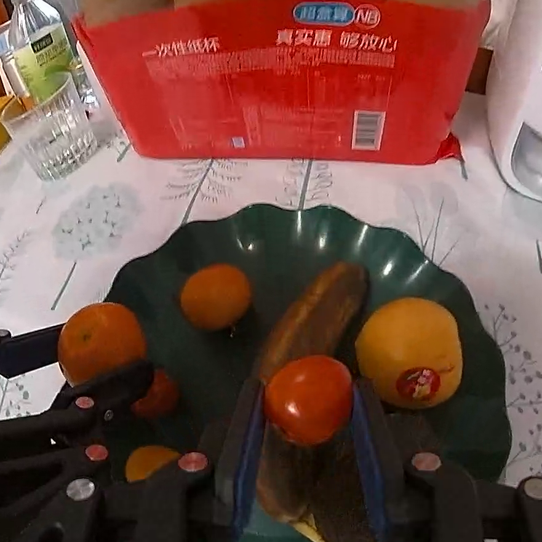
**Question:** A rangefinder aimed at the brown overripe banana accidentally measured the small red tomato at (307,399) instead. Is the resulting reading for the brown overripe banana too high or too low?
**Answer:** too low

**Question:** If detections are sorted by top-left-origin y in ascending order, which comes first, the brown overripe banana or the small red tomato at (307,399)?
**Answer:** the brown overripe banana

